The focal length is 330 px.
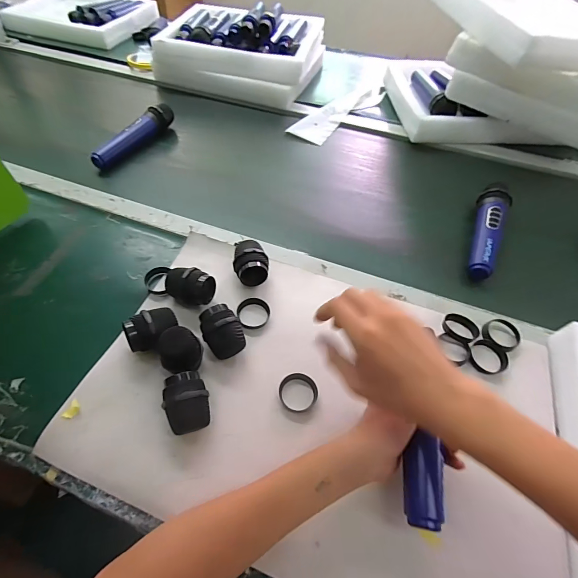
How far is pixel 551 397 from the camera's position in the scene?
1.336 ft

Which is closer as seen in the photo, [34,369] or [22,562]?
[34,369]

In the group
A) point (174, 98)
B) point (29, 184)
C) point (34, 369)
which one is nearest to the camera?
point (34, 369)

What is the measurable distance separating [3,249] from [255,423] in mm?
453

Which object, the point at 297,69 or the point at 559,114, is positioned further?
the point at 297,69

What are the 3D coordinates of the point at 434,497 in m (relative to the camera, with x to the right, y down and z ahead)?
(0.124, 0.181, 0.290)

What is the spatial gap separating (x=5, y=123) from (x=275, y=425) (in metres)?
1.035

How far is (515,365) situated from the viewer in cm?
42.9

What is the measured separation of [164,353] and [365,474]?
0.769 feet

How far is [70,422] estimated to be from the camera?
0.335 metres

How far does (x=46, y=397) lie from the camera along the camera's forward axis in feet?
1.152

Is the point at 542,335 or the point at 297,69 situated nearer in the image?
the point at 542,335

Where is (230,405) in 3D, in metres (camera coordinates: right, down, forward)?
(-0.068, 0.133, 0.369)

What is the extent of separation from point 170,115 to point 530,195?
763 mm

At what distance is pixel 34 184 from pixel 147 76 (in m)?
0.474

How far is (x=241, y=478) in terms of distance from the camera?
0.332 m

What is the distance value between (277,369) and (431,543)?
0.731 feet

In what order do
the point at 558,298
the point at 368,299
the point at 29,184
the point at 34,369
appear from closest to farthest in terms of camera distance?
the point at 368,299, the point at 34,369, the point at 29,184, the point at 558,298

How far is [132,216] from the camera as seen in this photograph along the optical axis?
0.536 meters

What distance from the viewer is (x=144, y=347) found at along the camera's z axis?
0.383 meters

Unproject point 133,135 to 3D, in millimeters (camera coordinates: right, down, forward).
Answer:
(-303, -294, 636)

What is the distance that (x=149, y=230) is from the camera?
0.520 m

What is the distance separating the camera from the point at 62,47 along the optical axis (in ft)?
3.088
